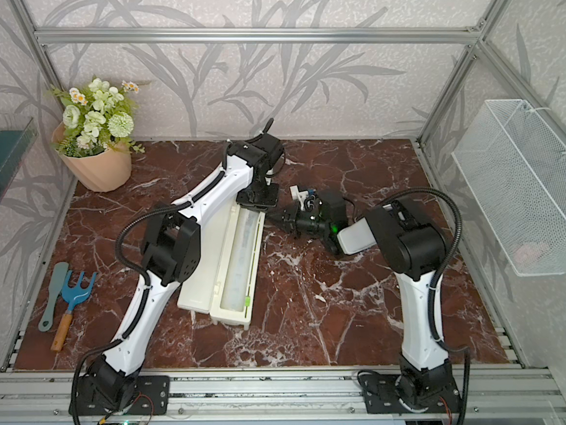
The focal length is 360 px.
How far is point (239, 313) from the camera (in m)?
0.790
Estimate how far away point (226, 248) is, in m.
0.890
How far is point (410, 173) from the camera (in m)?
1.148
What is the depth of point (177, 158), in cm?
119.5
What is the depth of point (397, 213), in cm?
67.7
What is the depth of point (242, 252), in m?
0.903
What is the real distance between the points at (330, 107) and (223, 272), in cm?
65.8
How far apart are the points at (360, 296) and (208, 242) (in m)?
0.403
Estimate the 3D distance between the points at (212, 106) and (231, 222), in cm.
42.2
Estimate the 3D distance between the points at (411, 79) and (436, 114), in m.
0.160
